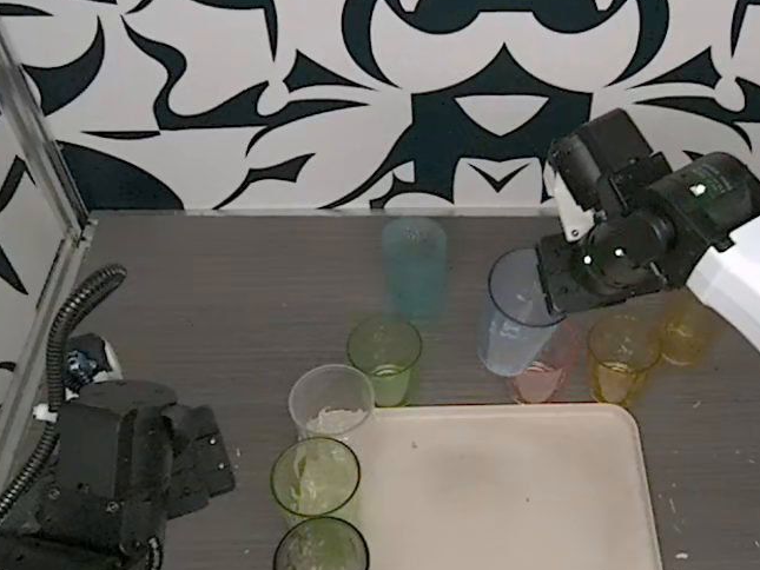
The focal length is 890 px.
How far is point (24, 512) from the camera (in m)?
0.520
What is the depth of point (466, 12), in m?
1.051
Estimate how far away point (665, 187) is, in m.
0.583
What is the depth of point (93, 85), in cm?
112.5
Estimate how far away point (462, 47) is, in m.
1.077
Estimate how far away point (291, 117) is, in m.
1.153
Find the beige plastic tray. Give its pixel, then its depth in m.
(490, 528), 0.936 m
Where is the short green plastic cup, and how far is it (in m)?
(388, 351), 1.071 m
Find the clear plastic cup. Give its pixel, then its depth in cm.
(325, 398), 90.6 cm
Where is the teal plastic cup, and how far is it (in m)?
(412, 251), 1.089 m
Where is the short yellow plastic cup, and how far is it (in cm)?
(618, 355), 105.9 cm
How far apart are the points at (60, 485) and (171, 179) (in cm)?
80.0
